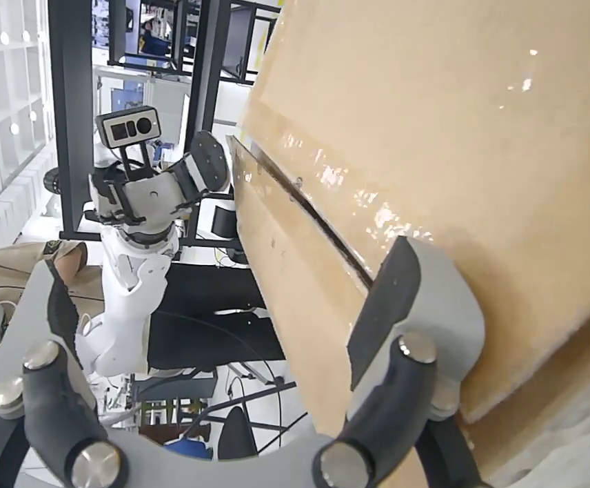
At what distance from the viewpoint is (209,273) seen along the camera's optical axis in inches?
40.56

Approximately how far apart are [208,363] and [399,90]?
0.946m

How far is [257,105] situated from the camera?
28.7cm

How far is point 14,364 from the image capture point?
0.070m

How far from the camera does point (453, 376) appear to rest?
8.5cm

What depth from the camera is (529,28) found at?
0.303 ft

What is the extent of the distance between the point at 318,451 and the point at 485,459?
6.3 centimetres

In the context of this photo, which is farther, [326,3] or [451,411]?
[326,3]

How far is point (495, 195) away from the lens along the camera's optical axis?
96 millimetres

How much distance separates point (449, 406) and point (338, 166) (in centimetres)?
11.0

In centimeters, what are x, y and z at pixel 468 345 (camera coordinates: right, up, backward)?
(3.9, -2.3, -8.3)

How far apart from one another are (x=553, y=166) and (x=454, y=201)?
2.6cm

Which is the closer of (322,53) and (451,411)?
(451,411)

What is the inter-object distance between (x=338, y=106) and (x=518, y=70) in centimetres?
8.8

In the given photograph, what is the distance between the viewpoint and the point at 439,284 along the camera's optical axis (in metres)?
0.088

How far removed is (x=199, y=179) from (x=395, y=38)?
226mm

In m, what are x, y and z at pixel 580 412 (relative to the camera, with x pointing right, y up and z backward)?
(0.079, -0.047, -0.103)

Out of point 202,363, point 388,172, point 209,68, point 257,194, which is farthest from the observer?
point 202,363

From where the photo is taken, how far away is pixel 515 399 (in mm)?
95

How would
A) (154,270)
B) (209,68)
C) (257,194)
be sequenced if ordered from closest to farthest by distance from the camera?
(257,194)
(154,270)
(209,68)

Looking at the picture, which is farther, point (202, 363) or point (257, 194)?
point (202, 363)

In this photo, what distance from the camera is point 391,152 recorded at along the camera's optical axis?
132 mm

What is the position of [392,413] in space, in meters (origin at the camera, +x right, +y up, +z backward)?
(0.018, -0.033, -0.069)
